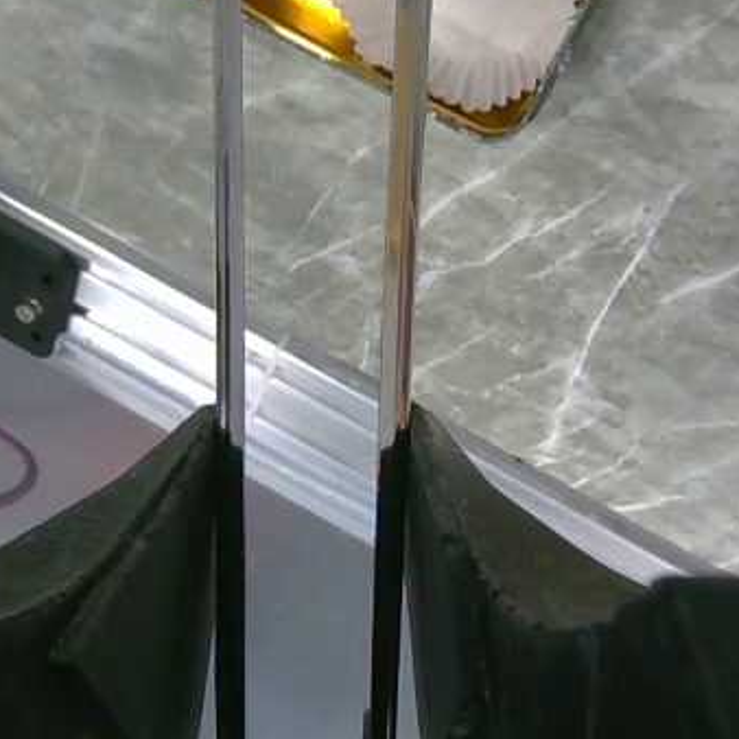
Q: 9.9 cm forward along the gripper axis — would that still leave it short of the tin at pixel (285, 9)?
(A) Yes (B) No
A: (A) Yes
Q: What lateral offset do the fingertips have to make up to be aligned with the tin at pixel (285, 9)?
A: Left: 1.5 cm
